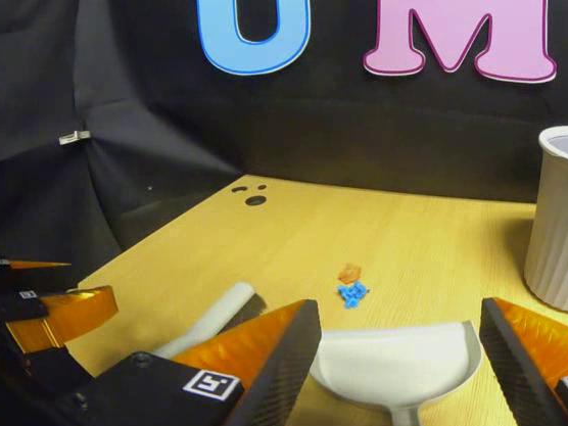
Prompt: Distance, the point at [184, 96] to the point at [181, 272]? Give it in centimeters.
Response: 52.6

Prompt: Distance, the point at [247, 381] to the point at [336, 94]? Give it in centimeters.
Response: 64.9

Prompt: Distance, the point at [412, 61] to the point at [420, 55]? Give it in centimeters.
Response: 2.1

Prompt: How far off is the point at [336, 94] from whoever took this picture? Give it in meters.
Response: 0.634

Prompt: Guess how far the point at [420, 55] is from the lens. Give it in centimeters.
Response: 49.3

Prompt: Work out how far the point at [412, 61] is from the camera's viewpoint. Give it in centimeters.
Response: 50.9

